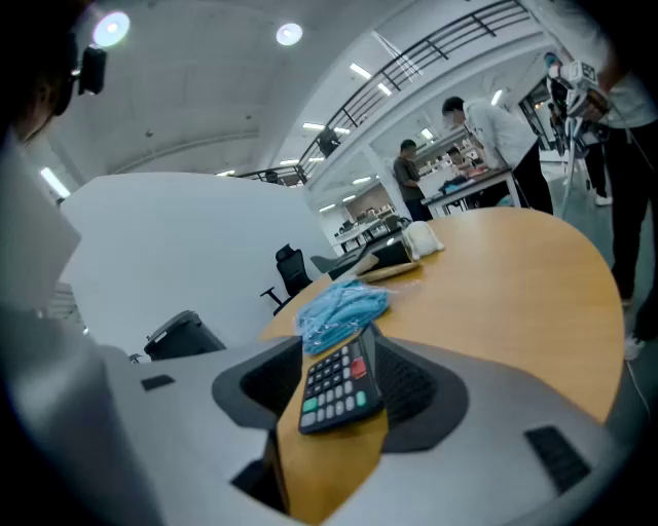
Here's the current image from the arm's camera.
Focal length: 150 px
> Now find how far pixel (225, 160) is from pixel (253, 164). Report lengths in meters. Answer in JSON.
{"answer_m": 0.74}
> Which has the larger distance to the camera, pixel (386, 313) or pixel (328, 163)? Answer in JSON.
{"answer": "pixel (328, 163)"}
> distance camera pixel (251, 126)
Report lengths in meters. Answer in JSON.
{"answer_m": 2.35}
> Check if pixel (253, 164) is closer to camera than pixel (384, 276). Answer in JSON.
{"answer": false}
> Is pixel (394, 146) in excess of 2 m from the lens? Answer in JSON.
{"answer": true}
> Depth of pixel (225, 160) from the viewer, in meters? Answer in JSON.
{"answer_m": 2.70}
